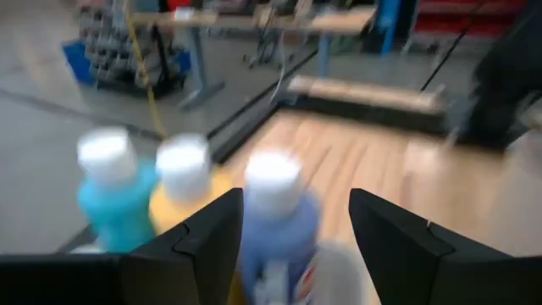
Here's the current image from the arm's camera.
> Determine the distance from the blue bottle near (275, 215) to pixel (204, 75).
around 277.7 centimeters
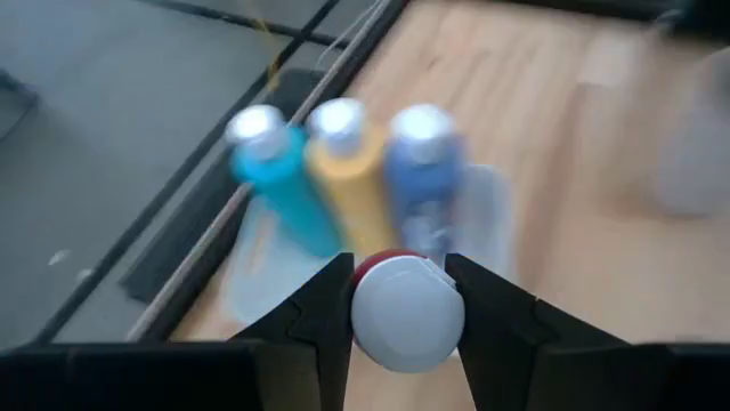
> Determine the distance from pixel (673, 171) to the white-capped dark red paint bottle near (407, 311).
around 30.6 centimeters
